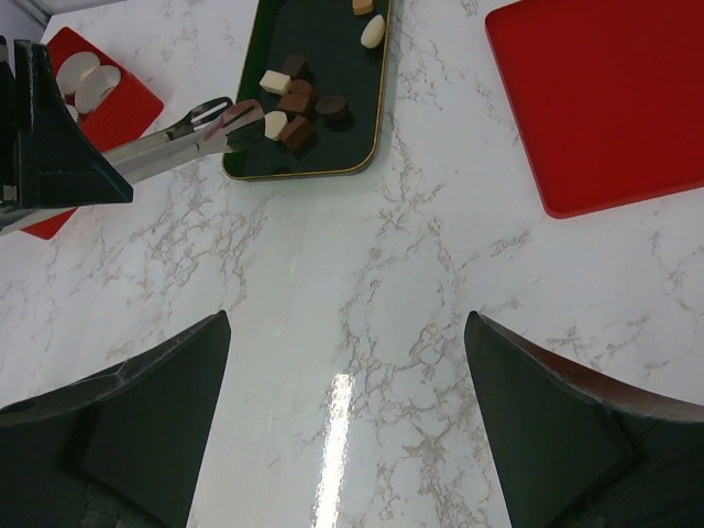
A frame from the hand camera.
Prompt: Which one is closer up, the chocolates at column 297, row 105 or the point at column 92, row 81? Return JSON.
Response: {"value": "chocolates at column 297, row 105"}

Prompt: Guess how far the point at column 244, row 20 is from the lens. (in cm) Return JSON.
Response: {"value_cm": 59.0}

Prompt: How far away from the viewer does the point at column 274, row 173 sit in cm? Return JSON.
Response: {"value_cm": 48.4}

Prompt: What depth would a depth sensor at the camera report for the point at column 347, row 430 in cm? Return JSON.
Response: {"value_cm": 37.2}

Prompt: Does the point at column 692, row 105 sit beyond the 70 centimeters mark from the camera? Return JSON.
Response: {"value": false}

